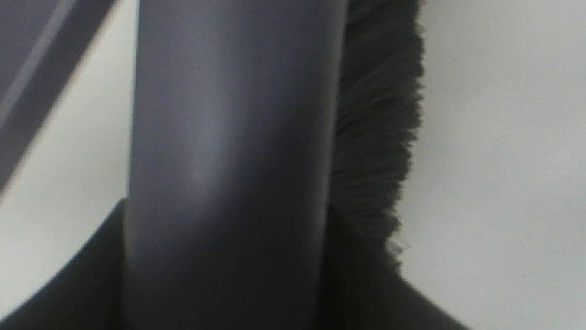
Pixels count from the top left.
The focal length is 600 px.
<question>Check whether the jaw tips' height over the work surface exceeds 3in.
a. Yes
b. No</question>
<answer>b</answer>
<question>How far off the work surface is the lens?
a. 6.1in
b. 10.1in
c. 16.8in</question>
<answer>a</answer>
